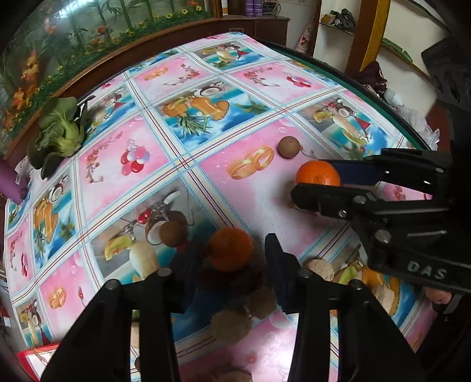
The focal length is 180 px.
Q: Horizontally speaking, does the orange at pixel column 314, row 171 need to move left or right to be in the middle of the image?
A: left
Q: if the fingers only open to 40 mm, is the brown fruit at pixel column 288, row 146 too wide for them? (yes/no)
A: no
